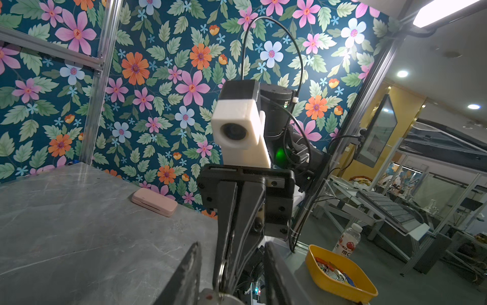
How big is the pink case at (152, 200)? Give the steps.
Physical size ≈ 16.8 cm
Edge pixels: (134, 193), (175, 210)
Size in pixels = √((175 - 134)² + (210 - 193)²) = 44 px
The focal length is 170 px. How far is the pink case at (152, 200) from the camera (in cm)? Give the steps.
Distance from the camera = focal length · physical size / size in pixels = 170 · 16.8 / 44 = 64.9 cm
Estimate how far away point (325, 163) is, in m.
0.45
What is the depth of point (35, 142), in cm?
57.5
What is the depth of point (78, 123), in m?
0.70
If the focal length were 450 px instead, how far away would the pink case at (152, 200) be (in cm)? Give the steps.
Distance from the camera = focal length · physical size / size in pixels = 450 · 16.8 / 44 = 171.8 cm
